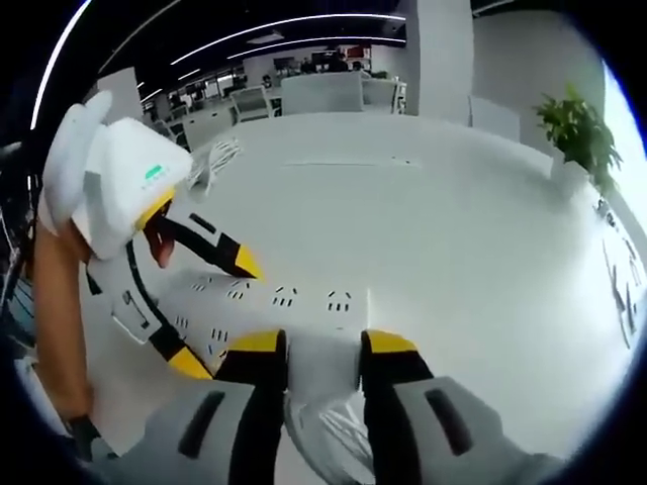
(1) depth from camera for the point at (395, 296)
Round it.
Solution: 19 centimetres
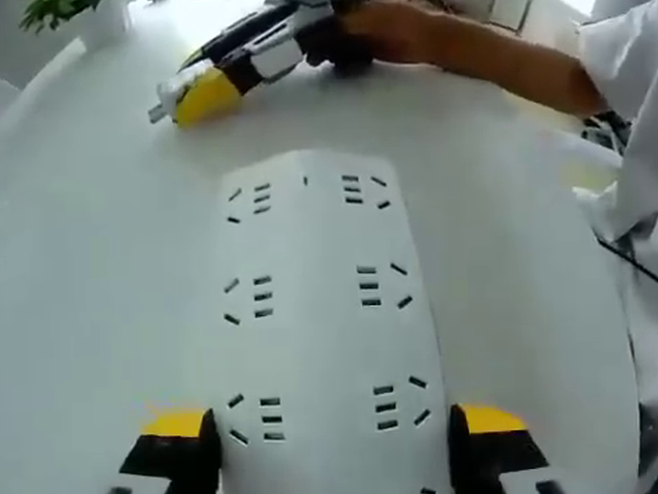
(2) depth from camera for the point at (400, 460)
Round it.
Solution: 8 centimetres
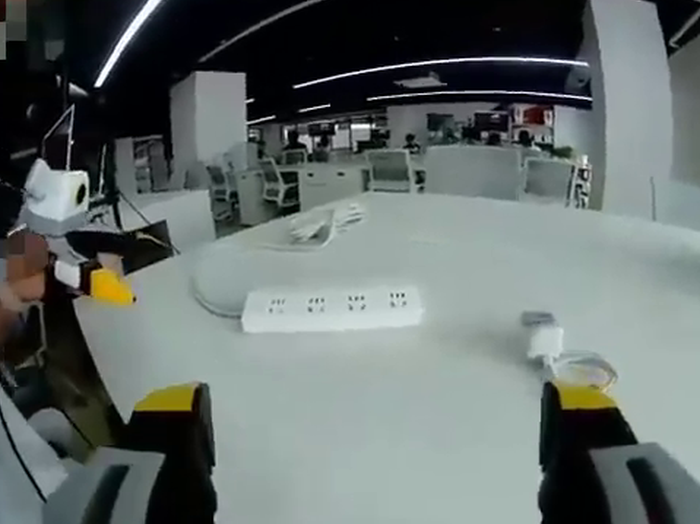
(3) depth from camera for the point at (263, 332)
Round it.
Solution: 34 centimetres
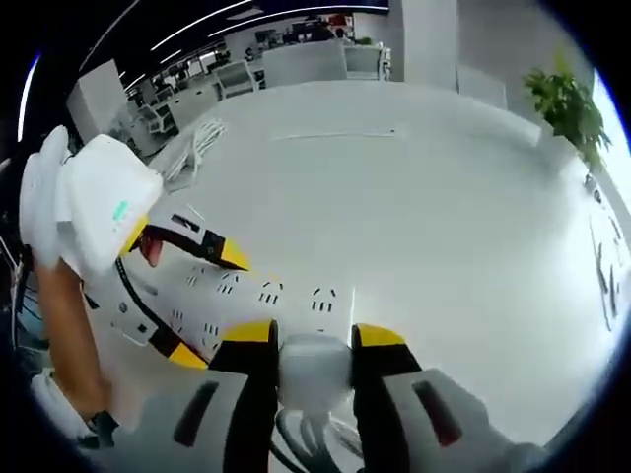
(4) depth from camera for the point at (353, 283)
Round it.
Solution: 20 centimetres
